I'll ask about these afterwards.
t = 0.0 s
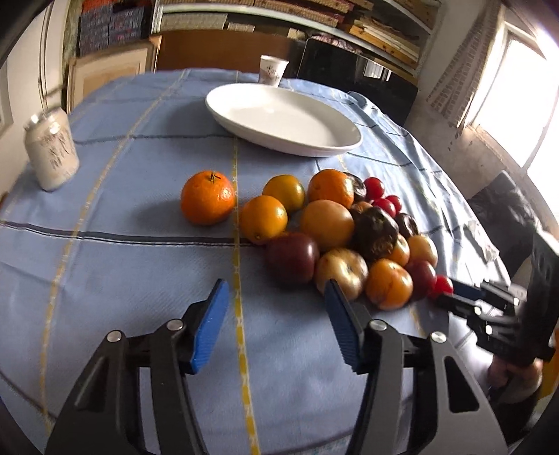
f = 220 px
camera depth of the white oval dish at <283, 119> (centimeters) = 34.2
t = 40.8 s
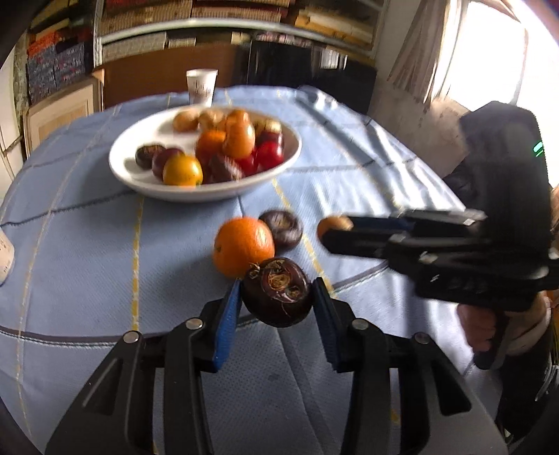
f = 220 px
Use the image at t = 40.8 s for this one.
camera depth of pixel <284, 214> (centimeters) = 19.4
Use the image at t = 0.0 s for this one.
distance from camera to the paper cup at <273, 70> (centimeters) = 42.5
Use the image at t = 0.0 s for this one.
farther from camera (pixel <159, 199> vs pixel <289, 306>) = pixel <159, 199>
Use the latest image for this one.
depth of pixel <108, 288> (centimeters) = 13.5
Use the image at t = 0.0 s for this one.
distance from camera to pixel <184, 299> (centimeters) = 13.3
